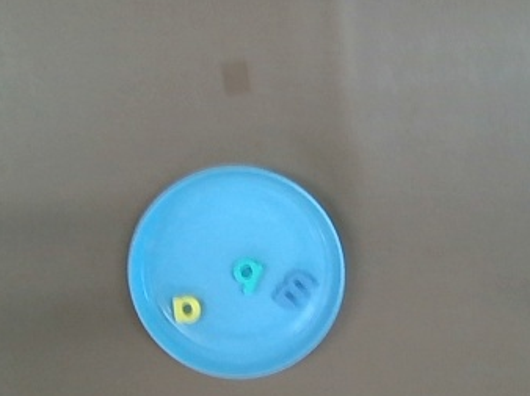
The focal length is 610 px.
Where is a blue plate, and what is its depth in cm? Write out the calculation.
Position in the image: (235, 271)
Edge pixels: (129, 272), (344, 272)
Size in pixels = 344 - 129 = 215 px
Actual size ~ 19.7 cm
Distance = focal length * actual size / size in pixels = 610 * 19.7 / 215 = 55.9 cm
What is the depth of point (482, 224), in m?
0.573
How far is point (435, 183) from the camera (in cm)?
56.8
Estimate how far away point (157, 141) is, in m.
0.563
